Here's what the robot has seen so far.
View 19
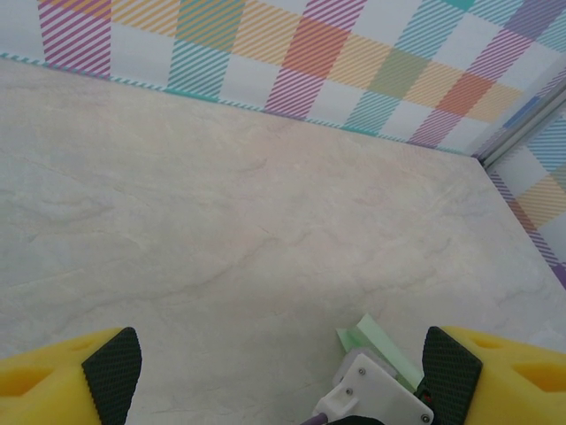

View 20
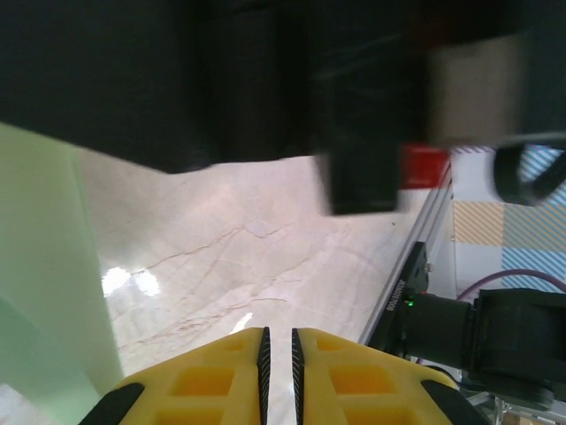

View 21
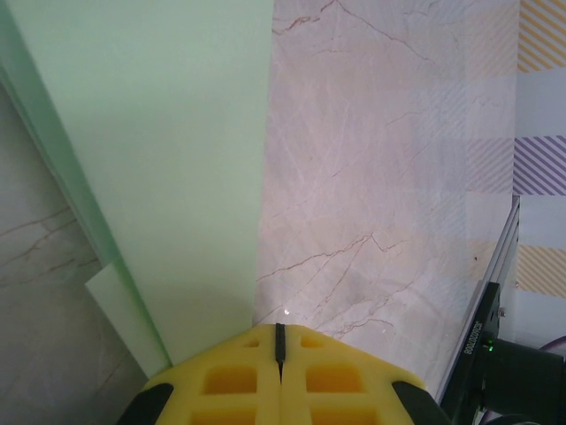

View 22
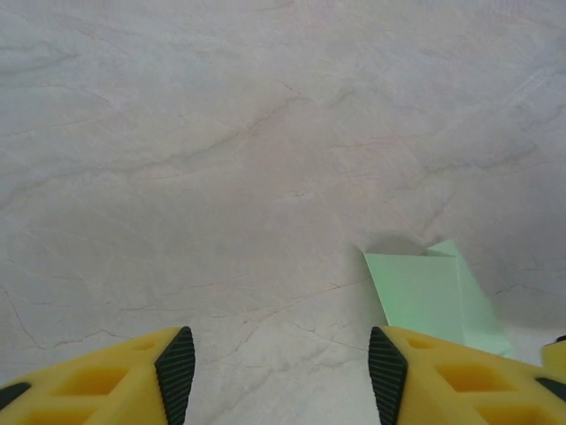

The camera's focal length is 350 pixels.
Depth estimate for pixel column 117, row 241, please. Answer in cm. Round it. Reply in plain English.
24 cm.
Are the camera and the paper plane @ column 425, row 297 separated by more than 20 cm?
Yes
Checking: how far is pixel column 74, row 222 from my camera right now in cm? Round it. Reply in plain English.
Approximately 24 cm.
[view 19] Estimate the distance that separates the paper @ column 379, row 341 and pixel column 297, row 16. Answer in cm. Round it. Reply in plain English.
Around 48 cm.
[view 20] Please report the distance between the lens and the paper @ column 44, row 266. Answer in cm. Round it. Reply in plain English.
It's about 9 cm away.
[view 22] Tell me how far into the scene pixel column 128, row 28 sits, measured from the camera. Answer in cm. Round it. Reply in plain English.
It's about 32 cm away.
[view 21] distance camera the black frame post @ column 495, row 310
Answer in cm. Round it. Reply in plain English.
I'd say 36 cm.
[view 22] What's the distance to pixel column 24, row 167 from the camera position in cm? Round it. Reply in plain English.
About 25 cm from the camera.
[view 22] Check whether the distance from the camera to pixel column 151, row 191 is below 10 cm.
No
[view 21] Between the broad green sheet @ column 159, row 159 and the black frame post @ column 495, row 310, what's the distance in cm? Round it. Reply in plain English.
roughly 41 cm
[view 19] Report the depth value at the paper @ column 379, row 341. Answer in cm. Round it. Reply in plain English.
I'd estimate 42 cm.
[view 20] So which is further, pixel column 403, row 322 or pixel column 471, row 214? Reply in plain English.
It's pixel column 471, row 214.
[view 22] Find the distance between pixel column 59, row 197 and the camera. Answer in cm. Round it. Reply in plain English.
Its depth is about 25 cm.
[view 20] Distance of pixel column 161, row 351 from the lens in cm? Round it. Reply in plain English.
Close to 13 cm.
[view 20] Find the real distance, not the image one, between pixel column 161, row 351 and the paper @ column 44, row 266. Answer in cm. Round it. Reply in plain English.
5 cm
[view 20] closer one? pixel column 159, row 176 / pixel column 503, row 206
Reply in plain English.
Going with pixel column 159, row 176.
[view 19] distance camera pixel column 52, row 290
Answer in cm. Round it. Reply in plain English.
That's 33 cm.
